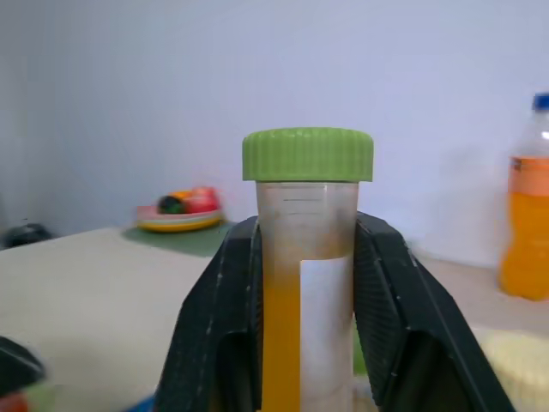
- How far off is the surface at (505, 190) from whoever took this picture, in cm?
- 47.0 cm.
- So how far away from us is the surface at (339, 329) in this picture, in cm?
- 8.7 cm.
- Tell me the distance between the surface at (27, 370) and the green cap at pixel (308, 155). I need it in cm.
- 16.1 cm.
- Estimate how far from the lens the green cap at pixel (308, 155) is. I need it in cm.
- 7.7 cm.
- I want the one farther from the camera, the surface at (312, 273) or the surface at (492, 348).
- The surface at (492, 348).
